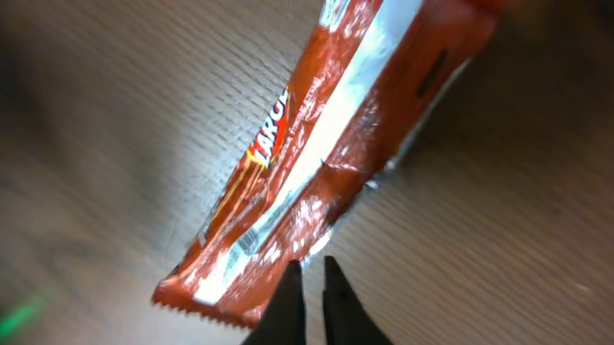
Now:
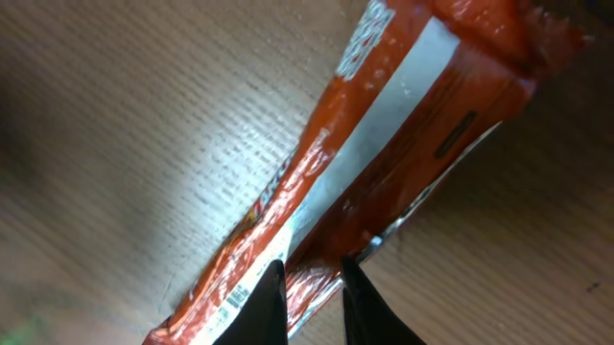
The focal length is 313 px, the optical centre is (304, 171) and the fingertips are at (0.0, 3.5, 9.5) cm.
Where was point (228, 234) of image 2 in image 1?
[228, 177]
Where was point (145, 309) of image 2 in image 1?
[152, 254]
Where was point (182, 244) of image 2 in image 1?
[184, 190]
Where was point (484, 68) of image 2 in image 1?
[450, 9]
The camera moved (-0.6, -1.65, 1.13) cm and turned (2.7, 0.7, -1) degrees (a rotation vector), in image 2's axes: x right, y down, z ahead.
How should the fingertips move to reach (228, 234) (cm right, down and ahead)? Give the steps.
In image 1: (228, 177)
Lens distortion: small
With the camera's turn undone = (228, 177) rotated by (-2.7, -0.7, 1) degrees = (224, 190)
Shift in y = 190 - 234 = -44 px
Pixels from centre = 190 - 171 = 19 px
Depth = (focal length * move down - pixels from centre * move ahead) / shift = (313 * (-1.65) - 19 * 1.13) / (-44) = (-516.45 - 21.47) / (-44) = -537.92 / (-44) = 12.2 cm
Right of the camera = (x - centre x) * depth / focal length = (228 - 304) * 12.2 / 313 = -3.0 cm
Down from the camera = (y - centre y) * depth / focal length = (234 - 171) * 12.2 / 313 = 2.5 cm
From the fingertips = (right, down, depth) - fingertips = (-3.0, 2.5, 12.2) - (0.0, 3.5, 9.5) = (-3.0, -1.0, 2.7) cm
Between the fingers? no
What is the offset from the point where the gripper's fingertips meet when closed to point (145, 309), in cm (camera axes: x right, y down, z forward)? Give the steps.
In image 1: (152, 254)
Lens distortion: small
With the camera's turn undone = (152, 254) rotated by (-2.7, -0.7, 1) degrees = (144, 268)
Shift in y = 268 - 309 = -41 px
Pixels from centre = 268 - 171 = 97 px
Depth = (focal length * move down - pixels from centre * move ahead) / shift = (313 * (-1.65) - 97 * 1.13) / (-41) = (-516.45 - 109.61) / (-41) = -626.06 / (-41) = 15.3 cm
Right of the camera = (x - centre x) * depth / focal length = (145 - 304) * 15.3 / 313 = -7.8 cm
Down from the camera = (y - centre y) * depth / focal length = (309 - 171) * 15.3 / 313 = 6.7 cm
From the fingertips = (right, down, depth) - fingertips = (-7.8, 6.7, 15.3) - (0.0, 3.5, 9.5) = (-7.8, 3.2, 5.8) cm
Between the fingers? no
